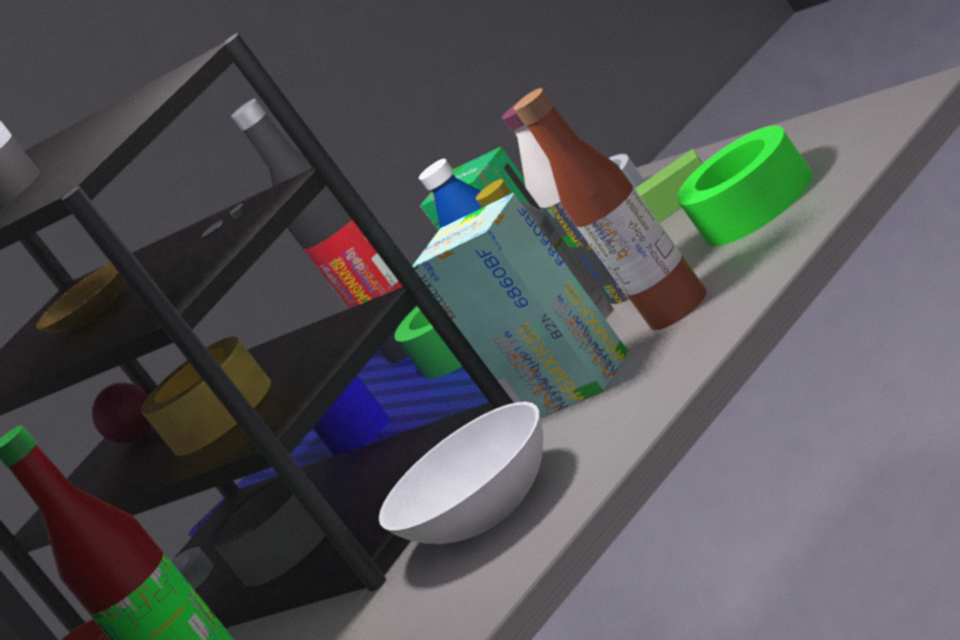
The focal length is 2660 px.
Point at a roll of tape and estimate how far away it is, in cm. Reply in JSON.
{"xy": [744, 186], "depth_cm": 235.8}
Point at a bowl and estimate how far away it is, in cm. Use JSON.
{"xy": [83, 301], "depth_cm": 240.2}
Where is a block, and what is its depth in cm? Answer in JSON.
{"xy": [668, 185], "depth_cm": 255.8}
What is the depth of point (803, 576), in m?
3.72
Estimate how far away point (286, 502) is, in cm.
233.5
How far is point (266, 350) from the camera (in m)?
2.45
